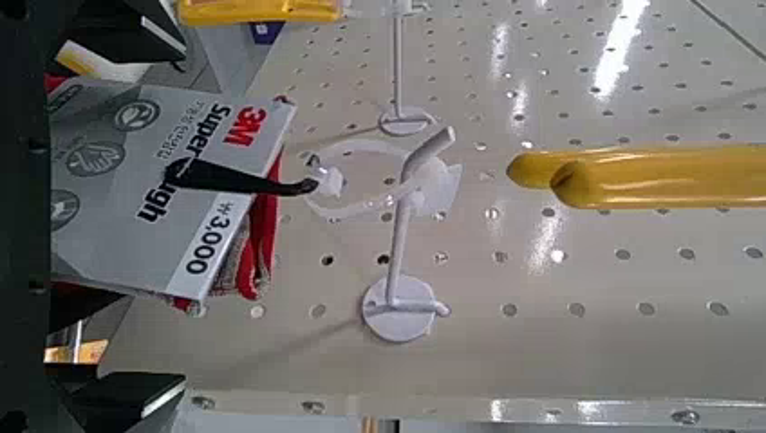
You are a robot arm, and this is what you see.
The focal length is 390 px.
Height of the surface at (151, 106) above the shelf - 9.6 cm
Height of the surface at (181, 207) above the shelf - 8.9 cm
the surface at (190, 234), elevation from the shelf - 8.7 cm
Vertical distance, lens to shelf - 16.2 cm
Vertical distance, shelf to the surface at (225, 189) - 8.8 cm
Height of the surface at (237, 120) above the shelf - 9.1 cm
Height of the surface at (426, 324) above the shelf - 0.0 cm
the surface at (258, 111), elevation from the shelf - 9.1 cm
